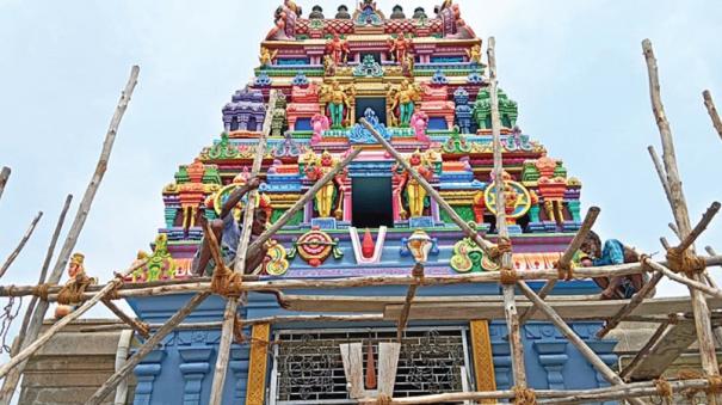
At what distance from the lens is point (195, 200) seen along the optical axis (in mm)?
9734

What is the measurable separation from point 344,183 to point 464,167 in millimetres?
1830

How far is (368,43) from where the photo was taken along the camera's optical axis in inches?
558

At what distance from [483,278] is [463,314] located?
0.99 metres

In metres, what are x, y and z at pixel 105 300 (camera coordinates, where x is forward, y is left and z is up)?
(5.80, 2.18, -0.83)

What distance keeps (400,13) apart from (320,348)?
10.2 m

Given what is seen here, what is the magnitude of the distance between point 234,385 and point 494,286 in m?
3.24

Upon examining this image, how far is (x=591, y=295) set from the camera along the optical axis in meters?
7.55

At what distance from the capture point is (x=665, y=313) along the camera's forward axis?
6230 millimetres

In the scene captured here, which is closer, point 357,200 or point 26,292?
point 26,292

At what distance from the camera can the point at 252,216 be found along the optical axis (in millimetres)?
6391

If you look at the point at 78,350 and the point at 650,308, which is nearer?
the point at 650,308

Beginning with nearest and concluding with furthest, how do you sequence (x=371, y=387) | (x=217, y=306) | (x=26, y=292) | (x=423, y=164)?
(x=26, y=292) → (x=371, y=387) → (x=217, y=306) → (x=423, y=164)

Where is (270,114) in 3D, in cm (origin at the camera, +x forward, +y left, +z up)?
(732, 98, 95)

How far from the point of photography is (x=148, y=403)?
766cm

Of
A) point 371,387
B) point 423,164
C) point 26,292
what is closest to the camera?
point 26,292

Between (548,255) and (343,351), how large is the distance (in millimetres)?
3459

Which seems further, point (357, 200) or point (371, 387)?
point (357, 200)

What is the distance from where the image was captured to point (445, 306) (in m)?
6.41

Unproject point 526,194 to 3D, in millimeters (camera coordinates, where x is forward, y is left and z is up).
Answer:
(9562, -2334, 118)

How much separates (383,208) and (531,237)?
280cm

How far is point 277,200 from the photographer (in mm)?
9844

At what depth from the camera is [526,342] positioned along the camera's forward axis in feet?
25.8
